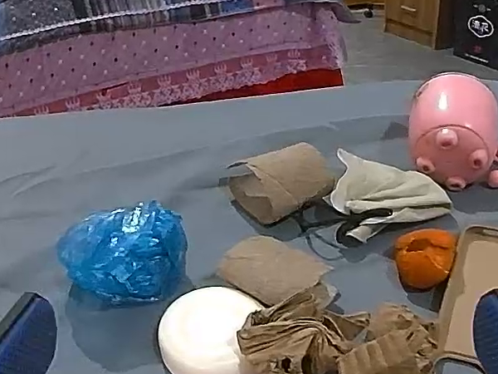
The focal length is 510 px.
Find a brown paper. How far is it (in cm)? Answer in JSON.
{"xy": [291, 178], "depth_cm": 35.1}
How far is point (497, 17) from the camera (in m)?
2.099
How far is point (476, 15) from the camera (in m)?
2.193
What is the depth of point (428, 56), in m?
2.321
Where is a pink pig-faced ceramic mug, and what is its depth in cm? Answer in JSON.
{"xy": [457, 145], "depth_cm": 36.1}
